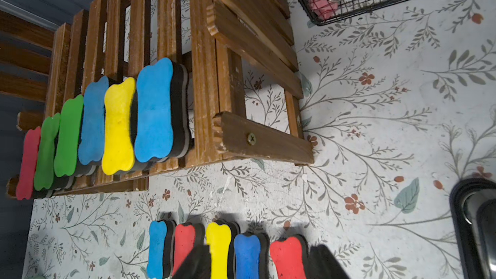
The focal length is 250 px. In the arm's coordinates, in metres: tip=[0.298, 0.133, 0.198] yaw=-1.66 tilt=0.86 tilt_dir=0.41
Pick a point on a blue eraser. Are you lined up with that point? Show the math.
Blue eraser: pixel (249, 243)
Going straight down, the gripper lands at: (352, 214)
Error right in the picture ~ -0.114 m
Error up in the picture ~ -0.032 m
Picture right, in the arm's axes = (cos(yaw), sin(yaw)) = (cos(-1.66), sin(-1.66)) = (-0.089, -0.996)
Picture up, in the arm's axes = (-sin(yaw), cos(yaw)) = (0.996, -0.089)
Move = error right * picture right + error up * picture up = -0.114 * (-0.089, -0.996) + (-0.032) * (0.996, -0.089) = (-0.022, 0.116) m
Target = tip + move = (0.298, 0.133) + (-0.022, 0.116) = (0.276, 0.249) m
Distance to move = sqrt((-0.022)**2 + 0.116**2) = 0.118 m
Lined up (within 0.02 m)? 0.118 >= 0.02, so no
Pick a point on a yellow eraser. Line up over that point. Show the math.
Yellow eraser: pixel (118, 157)
Going straight down, the gripper lands at: (352, 214)
Error right in the picture ~ -0.141 m
Error up in the picture ~ 0.047 m
Picture right, in the arm's axes = (cos(yaw), sin(yaw)) = (cos(-1.66), sin(-1.66)) = (-0.089, -0.996)
Picture up, in the arm's axes = (-sin(yaw), cos(yaw)) = (0.996, -0.089)
Move = error right * picture right + error up * picture up = -0.141 * (-0.089, -0.996) + 0.047 * (0.996, -0.089) = (0.059, 0.136) m
Target = tip + move = (0.298, 0.133) + (0.059, 0.136) = (0.357, 0.269) m
Distance to move = sqrt(0.059**2 + 0.136**2) = 0.148 m
Already lined up (within 0.02 m)? 0.148 >= 0.02, so no
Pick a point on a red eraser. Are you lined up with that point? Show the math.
Red eraser: pixel (30, 148)
Going straight down, the gripper lands at: (352, 214)
Error right in the picture ~ -0.303 m
Error up in the picture ~ 0.063 m
Picture right, in the arm's axes = (cos(yaw), sin(yaw)) = (cos(-1.66), sin(-1.66)) = (-0.089, -0.996)
Picture up, in the arm's axes = (-sin(yaw), cos(yaw)) = (0.996, -0.089)
Move = error right * picture right + error up * picture up = -0.303 * (-0.089, -0.996) + 0.063 * (0.996, -0.089) = (0.090, 0.296) m
Target = tip + move = (0.298, 0.133) + (0.090, 0.296) = (0.388, 0.429) m
Distance to move = sqrt(0.090**2 + 0.296**2) = 0.309 m
Lined up (within 0.02 m)? 0.309 >= 0.02, so no
